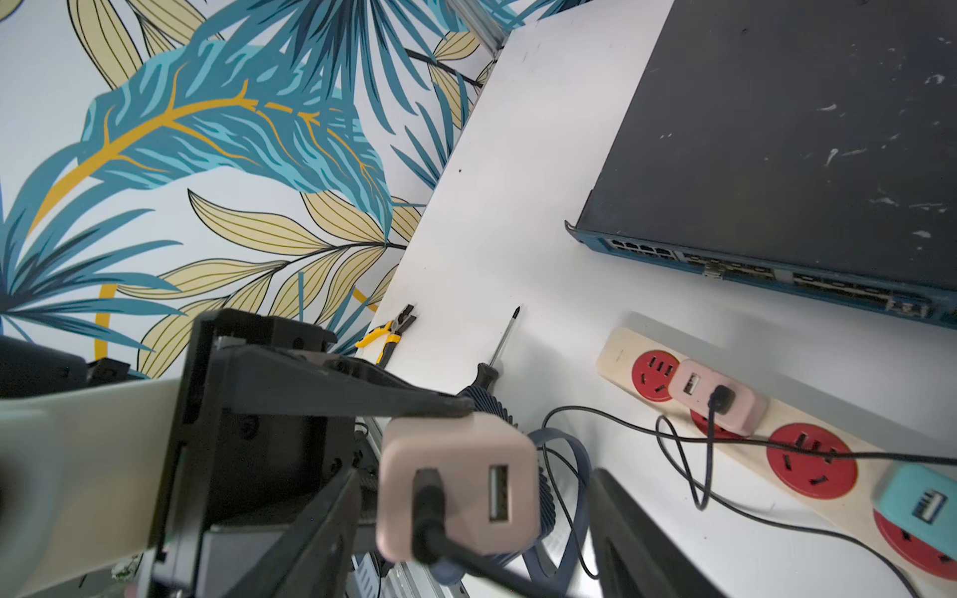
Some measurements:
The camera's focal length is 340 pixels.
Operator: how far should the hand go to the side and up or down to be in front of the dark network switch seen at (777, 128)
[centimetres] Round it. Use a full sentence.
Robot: Move 22 cm right and 8 cm up to align with the dark network switch seen at (777, 128).
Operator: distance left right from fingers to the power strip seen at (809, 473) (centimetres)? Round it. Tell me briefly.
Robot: I'd say 19 cm right.
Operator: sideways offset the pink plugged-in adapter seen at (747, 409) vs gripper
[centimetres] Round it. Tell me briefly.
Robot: Best guess: 15 cm right.
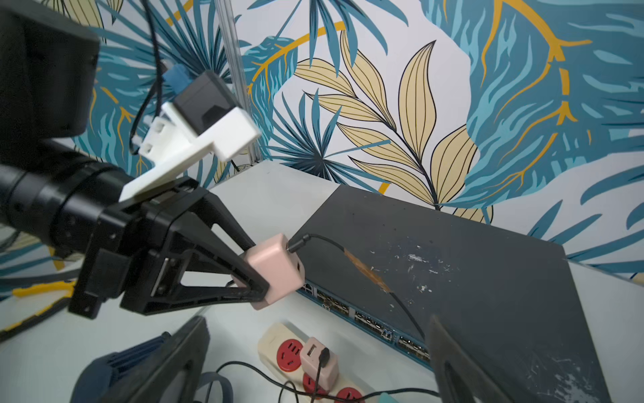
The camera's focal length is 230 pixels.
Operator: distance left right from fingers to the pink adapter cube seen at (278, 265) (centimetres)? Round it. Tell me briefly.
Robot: I'd say 3 cm left.
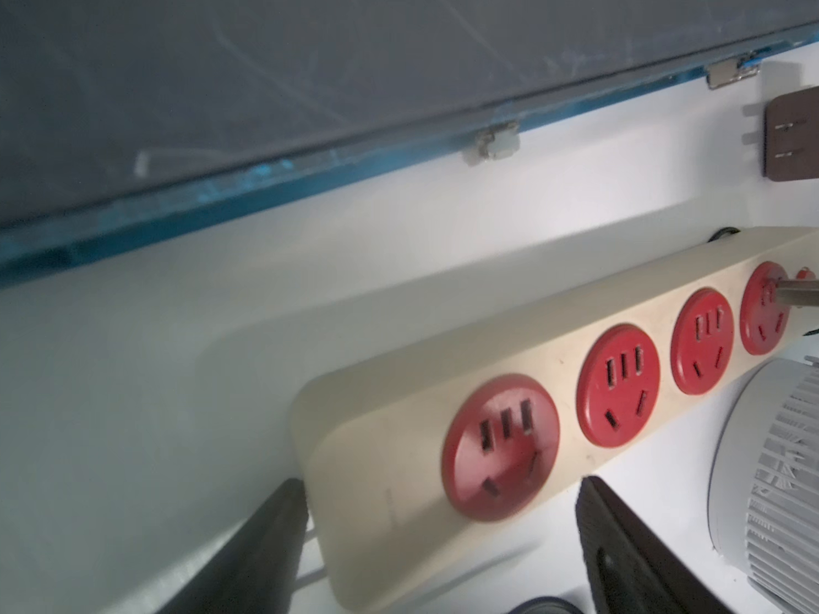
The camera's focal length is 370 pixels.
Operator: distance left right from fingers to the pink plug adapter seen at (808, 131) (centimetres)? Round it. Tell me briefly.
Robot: I'd say 18 cm right.
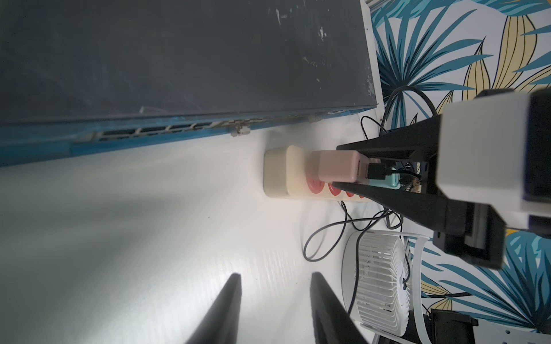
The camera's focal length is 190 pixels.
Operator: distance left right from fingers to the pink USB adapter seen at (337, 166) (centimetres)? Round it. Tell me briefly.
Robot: I'd say 5 cm right.
